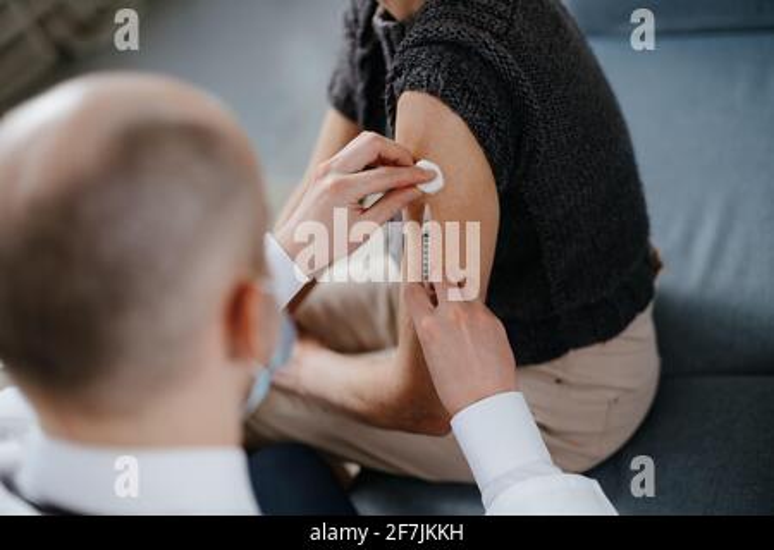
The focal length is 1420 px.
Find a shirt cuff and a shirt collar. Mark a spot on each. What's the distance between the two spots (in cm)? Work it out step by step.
Shirt cuff: pixel (499, 437), depth ≈ 120.5 cm
Shirt collar: pixel (135, 480), depth ≈ 101.2 cm
Gap in the image plane ≈ 27.6 cm
Depth gap = 120.5 - 101.2 = 19.3 cm
Straight-line distance = sqrt(gap in the image plane^2 + depth gap^2) = sqrt(27.6^2 + 19.3^2) = 33.7 cm
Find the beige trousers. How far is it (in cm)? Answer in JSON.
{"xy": [552, 394], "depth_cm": 142.5}
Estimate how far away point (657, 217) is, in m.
1.701
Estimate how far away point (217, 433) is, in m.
1.010
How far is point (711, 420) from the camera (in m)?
1.468
